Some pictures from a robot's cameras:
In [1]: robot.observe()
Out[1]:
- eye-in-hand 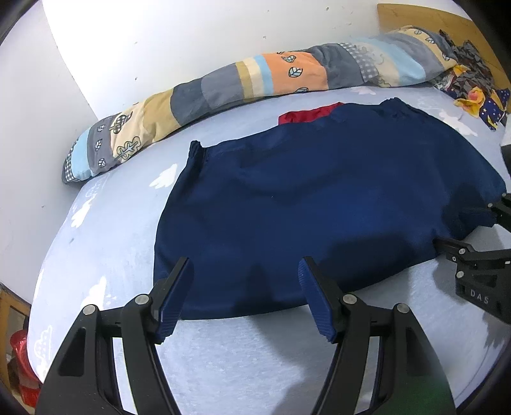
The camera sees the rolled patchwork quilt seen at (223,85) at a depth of 463 mm.
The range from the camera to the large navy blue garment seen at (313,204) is 215 mm.
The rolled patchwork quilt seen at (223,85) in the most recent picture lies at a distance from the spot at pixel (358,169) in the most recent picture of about 434 mm.
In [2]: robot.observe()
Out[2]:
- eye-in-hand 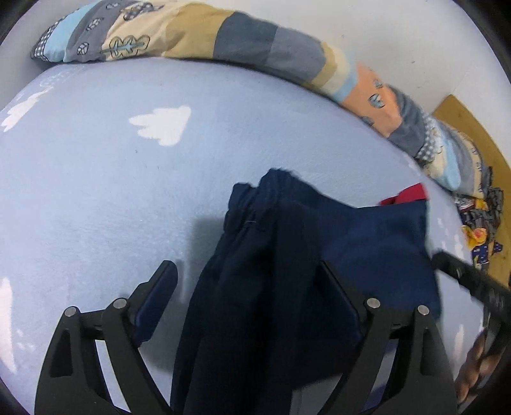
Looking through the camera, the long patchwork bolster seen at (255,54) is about 292 mm away.
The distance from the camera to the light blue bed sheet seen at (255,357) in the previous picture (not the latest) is 134 mm.
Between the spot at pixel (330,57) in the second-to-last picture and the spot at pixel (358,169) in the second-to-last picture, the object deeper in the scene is the spot at pixel (330,57) in the second-to-last picture.
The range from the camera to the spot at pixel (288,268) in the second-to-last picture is 175 mm.
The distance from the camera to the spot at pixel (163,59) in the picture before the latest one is 705 mm.
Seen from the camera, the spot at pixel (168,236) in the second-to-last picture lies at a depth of 244 mm.
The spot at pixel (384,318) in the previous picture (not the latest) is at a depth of 60 mm.
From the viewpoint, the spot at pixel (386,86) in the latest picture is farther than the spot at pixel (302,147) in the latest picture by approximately 105 mm.
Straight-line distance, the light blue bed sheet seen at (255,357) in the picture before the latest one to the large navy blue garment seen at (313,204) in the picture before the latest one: 170 mm.
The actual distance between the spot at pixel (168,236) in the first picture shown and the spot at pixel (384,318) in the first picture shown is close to 246 mm.
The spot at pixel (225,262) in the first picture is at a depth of 200 mm.
